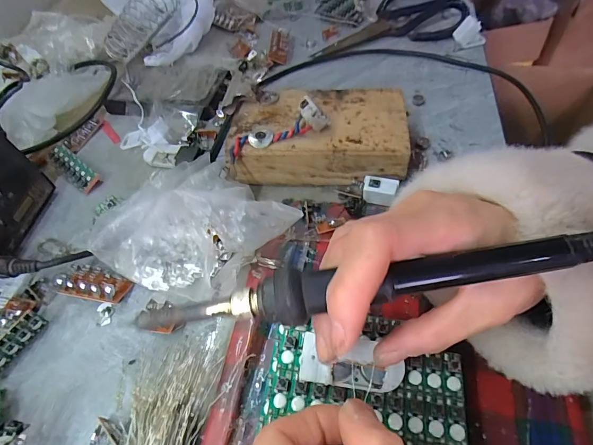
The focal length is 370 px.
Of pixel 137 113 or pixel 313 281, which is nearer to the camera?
pixel 313 281

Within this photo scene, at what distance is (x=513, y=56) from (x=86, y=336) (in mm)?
1817

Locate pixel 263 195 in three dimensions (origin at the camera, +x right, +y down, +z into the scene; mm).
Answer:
(-28, -22, 313)

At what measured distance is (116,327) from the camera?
25.2 cm

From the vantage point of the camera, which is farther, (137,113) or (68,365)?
(137,113)

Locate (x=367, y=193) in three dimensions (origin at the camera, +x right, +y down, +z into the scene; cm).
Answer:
(5.5, -2.2, 29.0)

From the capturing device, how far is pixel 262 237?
25.0 centimetres

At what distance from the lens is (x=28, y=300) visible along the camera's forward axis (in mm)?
262

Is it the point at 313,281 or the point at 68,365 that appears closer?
the point at 313,281

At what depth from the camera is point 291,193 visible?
31.4cm

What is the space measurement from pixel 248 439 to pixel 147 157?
250 millimetres

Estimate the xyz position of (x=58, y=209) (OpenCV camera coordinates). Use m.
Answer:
(-0.204, -0.011, 0.320)

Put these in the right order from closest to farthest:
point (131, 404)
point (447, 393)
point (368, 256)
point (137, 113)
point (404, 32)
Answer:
point (368, 256)
point (447, 393)
point (131, 404)
point (137, 113)
point (404, 32)

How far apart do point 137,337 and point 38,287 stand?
0.09 meters

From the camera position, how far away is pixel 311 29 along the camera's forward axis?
489 millimetres

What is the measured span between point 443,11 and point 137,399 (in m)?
0.53

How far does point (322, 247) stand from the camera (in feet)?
0.90

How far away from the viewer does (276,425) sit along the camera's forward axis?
0.14m

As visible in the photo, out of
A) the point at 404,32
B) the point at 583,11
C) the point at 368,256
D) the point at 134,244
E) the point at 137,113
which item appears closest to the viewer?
the point at 368,256

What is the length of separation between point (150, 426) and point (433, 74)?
40.4 centimetres

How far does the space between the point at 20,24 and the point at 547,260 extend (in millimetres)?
711

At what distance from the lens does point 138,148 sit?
1.165 ft

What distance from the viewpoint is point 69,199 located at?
1.066ft
